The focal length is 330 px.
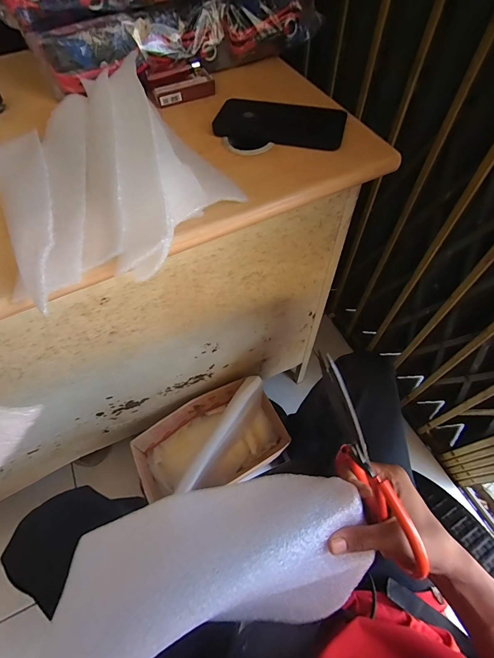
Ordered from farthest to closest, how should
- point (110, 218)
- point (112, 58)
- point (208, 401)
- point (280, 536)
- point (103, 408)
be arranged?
1. point (208, 401)
2. point (103, 408)
3. point (112, 58)
4. point (110, 218)
5. point (280, 536)

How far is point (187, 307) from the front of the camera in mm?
494

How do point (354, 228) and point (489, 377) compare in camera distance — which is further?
point (354, 228)

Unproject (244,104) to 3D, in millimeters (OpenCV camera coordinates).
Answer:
(-4, -302, 444)

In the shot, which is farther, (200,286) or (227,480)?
(227,480)

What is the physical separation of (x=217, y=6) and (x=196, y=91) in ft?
0.371

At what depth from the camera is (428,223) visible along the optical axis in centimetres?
65.0

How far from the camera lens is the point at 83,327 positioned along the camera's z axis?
1.398 ft

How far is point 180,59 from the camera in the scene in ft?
1.581

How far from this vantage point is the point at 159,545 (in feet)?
0.993

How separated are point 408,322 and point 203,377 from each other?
52.4 cm

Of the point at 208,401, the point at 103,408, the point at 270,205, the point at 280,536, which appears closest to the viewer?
the point at 280,536

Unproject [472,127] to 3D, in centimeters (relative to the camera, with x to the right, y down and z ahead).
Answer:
(34.2, -30.6, 50.3)

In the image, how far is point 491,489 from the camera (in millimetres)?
906

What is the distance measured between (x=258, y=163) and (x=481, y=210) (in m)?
0.399

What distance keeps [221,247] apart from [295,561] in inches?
13.26

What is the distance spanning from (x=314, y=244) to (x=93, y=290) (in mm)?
314

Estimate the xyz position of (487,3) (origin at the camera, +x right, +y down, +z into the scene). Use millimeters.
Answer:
(314, -425, 432)

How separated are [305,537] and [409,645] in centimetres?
24.7

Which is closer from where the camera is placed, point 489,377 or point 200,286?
point 200,286

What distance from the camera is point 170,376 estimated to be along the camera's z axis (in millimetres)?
673

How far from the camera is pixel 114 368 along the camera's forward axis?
55.2 cm

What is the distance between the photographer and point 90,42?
437 millimetres
